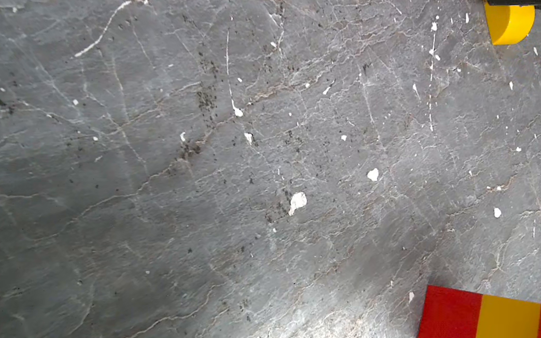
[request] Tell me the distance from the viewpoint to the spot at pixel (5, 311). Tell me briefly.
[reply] Along the camera's viewing axis, the spot at pixel (5, 311) is 129 millimeters out.
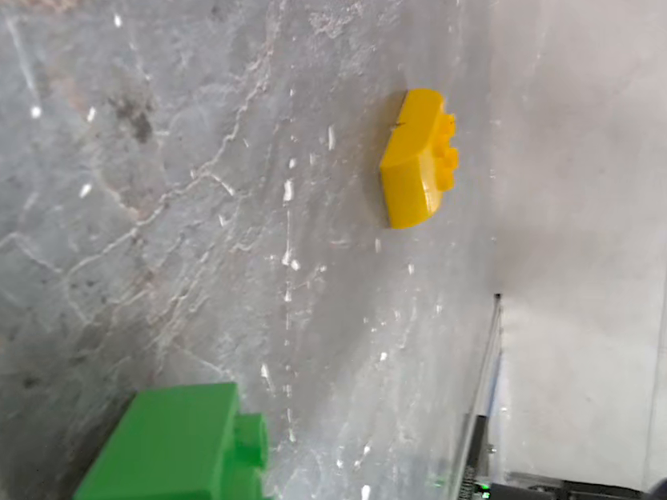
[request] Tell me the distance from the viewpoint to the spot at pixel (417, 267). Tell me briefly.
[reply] Along the camera's viewing axis, the spot at pixel (417, 267) is 288 millimeters out.
